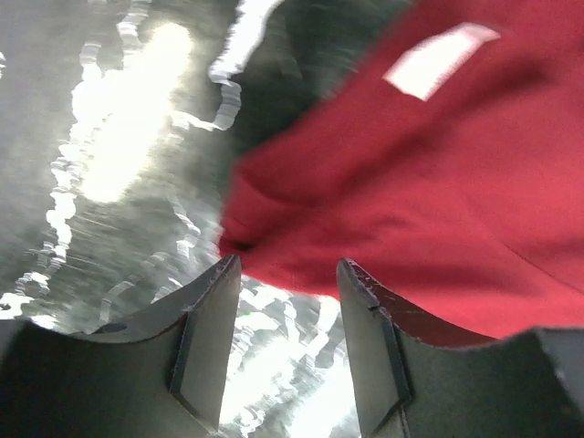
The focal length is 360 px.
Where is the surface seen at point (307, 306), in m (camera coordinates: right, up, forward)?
(0.008, -0.048, 0.202)

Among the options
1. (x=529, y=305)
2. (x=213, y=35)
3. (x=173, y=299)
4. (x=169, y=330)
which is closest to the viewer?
(x=169, y=330)

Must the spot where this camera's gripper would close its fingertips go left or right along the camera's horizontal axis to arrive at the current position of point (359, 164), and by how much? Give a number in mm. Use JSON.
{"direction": "right", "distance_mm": 32}

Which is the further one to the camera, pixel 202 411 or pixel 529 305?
pixel 529 305

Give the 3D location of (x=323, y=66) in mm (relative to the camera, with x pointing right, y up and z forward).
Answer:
(12, 62, 142)

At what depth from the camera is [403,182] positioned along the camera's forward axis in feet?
0.529

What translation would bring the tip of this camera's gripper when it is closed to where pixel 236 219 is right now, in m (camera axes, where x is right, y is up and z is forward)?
(-0.025, 0.021, 0.018)

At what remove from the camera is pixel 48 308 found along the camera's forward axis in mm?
183

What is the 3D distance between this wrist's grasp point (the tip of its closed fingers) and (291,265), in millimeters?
30

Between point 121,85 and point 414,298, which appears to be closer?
point 121,85

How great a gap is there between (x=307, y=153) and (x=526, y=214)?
4.63 inches

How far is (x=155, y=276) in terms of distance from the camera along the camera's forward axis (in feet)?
0.593

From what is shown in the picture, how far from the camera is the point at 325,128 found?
15.1cm

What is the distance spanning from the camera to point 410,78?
143 mm

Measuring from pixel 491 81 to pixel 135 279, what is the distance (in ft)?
0.618

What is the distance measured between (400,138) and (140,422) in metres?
0.140

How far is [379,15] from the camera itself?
0.135m

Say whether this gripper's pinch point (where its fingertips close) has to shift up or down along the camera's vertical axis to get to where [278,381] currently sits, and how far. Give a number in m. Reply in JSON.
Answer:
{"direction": "down", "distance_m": 0.085}

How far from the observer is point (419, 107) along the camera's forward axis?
0.490 feet

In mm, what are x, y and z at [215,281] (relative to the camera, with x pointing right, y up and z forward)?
(-25, -19, 114)

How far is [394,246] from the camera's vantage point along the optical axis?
0.177 meters

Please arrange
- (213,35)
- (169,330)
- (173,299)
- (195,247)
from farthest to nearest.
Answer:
1. (195,247)
2. (213,35)
3. (173,299)
4. (169,330)

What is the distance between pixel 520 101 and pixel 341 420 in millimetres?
234

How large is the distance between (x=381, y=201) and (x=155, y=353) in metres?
0.127

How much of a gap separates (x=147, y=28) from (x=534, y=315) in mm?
242

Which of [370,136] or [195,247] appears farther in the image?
[195,247]

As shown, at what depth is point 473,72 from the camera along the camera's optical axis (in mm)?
145
